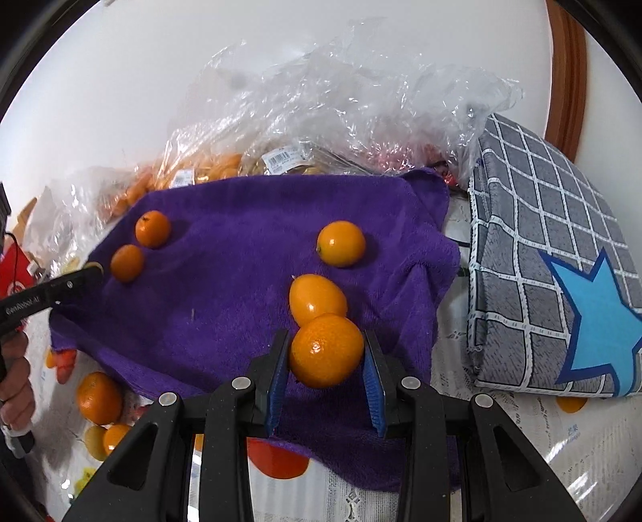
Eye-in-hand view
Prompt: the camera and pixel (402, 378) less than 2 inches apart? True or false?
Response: False.

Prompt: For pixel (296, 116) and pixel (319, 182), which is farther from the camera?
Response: Pixel (296, 116).

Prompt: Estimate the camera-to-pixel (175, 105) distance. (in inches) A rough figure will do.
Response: ~12 inches.

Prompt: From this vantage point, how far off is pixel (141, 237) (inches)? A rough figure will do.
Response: ~8 inches.

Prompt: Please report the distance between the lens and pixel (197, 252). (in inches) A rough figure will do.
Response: ~8 inches.

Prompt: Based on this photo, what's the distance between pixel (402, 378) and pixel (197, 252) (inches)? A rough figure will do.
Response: ~8 inches.

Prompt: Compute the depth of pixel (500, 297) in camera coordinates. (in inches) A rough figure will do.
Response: ~5 inches.

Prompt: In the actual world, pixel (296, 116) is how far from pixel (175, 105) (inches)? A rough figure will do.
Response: ~10 inches.

